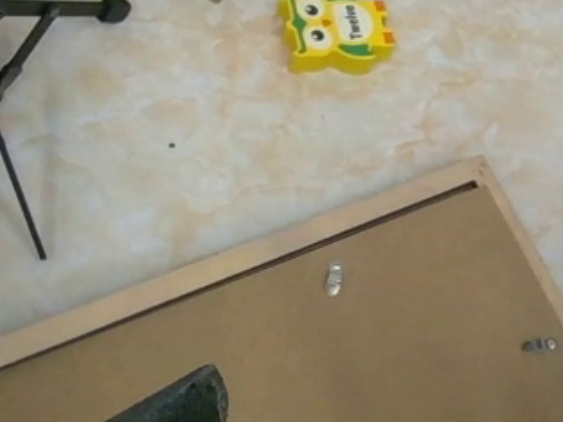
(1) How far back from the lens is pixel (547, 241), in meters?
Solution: approx. 0.496 meters
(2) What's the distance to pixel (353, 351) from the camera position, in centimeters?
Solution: approx. 44.0 centimeters
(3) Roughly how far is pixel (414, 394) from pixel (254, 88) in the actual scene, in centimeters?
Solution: approx. 21.7 centimeters
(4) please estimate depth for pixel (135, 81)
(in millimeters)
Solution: approx. 504 millimeters
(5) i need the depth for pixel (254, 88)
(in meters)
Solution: approx. 0.513 meters
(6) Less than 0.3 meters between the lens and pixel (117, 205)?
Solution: no
